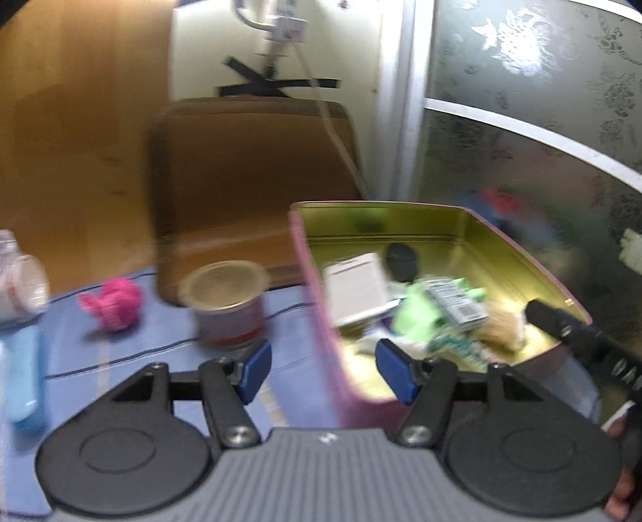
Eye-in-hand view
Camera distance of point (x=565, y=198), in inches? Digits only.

14

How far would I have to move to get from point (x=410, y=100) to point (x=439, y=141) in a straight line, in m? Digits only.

0.11

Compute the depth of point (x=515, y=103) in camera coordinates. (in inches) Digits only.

14

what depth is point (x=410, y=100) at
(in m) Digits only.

0.53

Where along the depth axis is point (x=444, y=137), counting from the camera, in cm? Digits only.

51

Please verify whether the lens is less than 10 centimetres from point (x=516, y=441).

yes

